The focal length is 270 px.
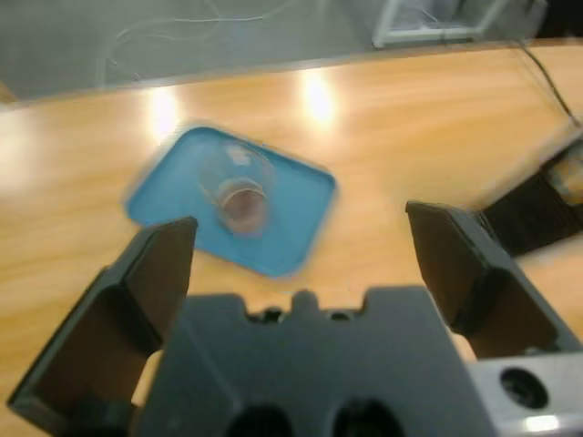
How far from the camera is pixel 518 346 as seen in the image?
0.217 feet

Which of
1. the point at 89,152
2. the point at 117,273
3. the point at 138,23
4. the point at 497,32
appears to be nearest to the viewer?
the point at 117,273

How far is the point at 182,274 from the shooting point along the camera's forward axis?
0.105 metres

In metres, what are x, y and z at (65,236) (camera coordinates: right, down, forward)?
(-0.279, 0.000, 0.322)

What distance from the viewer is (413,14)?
1.764 metres

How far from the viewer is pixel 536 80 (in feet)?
1.556

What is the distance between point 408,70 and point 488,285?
50.8 cm

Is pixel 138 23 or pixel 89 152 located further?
pixel 138 23

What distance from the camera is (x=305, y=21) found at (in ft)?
5.509

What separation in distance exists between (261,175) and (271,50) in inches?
61.35

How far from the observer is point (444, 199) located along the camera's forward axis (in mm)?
372

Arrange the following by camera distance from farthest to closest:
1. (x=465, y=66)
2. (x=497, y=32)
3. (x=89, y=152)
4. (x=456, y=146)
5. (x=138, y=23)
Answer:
1. (x=497, y=32)
2. (x=138, y=23)
3. (x=465, y=66)
4. (x=456, y=146)
5. (x=89, y=152)

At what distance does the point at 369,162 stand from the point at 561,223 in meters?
0.221

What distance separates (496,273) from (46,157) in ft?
1.644

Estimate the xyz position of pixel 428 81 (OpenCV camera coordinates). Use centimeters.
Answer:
(22.1, -26.2, 45.5)

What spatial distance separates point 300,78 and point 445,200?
0.973 feet

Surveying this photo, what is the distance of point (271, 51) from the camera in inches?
61.51

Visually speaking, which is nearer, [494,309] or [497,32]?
[494,309]

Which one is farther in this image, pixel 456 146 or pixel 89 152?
pixel 456 146

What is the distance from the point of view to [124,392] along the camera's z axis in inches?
2.93

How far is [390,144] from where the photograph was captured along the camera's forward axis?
40.2 centimetres

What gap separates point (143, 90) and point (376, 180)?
0.376 metres

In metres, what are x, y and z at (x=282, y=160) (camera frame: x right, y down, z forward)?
(-0.021, -0.105, 0.376)
